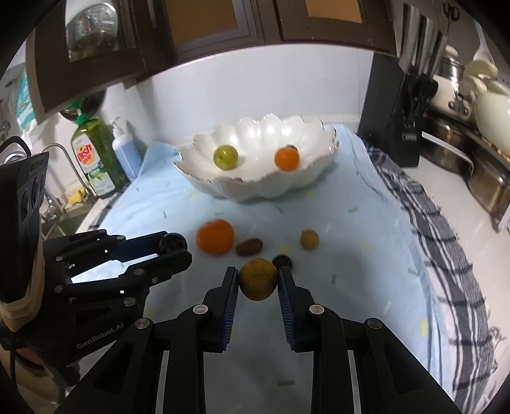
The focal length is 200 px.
As far as I can tell, the knife block is 304mm from the camera.
The white bowl is at a depth of 340mm.
The width across the small orange fruit seen at column 215, row 236 works out to 46mm.
The real width of the green fruit seen at column 225, row 157 is roughly 47mm.
As for the dull yellow-orange round fruit seen at column 257, row 273 and the small orange fruit seen at column 215, row 236, the farther away is the small orange fruit.
